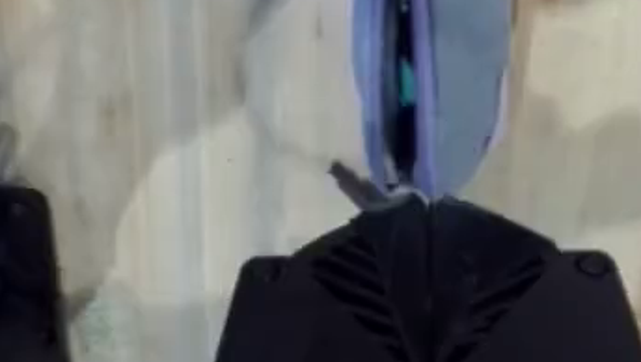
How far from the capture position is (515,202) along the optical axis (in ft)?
1.339

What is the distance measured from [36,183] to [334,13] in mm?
222

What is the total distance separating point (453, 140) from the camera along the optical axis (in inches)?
11.93

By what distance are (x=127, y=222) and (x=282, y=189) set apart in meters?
0.105

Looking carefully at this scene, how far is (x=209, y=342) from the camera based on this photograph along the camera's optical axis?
0.488m

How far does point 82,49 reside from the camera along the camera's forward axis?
420 mm

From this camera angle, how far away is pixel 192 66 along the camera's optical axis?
412 mm

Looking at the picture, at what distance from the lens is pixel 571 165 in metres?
0.392

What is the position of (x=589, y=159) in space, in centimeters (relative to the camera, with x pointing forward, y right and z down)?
(38.9, 16.0, -1.3)

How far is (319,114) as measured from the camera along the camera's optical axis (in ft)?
1.344

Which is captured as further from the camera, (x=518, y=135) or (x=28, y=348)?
(x=28, y=348)

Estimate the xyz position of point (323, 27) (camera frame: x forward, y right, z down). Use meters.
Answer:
(0.389, 0.002, -0.087)

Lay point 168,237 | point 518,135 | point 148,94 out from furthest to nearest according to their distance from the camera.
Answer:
point 168,237, point 148,94, point 518,135

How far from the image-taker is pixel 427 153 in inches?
11.88

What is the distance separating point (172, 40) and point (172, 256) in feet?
0.470

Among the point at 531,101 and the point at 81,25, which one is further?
the point at 81,25

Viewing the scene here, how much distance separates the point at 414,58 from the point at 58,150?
0.853 ft

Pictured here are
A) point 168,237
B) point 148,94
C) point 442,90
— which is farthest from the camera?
point 168,237

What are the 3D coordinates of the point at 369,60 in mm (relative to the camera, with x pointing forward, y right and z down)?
(290, 21, -51)

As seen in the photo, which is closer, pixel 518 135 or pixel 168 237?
pixel 518 135

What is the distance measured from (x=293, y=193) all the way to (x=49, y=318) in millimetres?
192

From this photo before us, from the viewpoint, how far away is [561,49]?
36.8 centimetres
